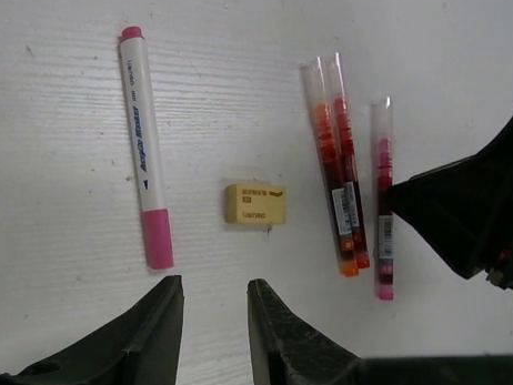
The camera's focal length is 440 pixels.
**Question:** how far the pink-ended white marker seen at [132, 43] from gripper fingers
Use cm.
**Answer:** approximately 13.7 centimetres

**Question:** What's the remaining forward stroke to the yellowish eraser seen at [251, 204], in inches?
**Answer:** approximately 3.3 inches

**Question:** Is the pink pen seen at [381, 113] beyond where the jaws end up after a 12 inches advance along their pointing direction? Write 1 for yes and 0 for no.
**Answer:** 0

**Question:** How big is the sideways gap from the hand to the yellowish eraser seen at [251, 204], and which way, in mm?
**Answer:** right 18 millimetres

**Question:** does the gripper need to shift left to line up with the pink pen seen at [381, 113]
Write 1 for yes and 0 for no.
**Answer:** 0

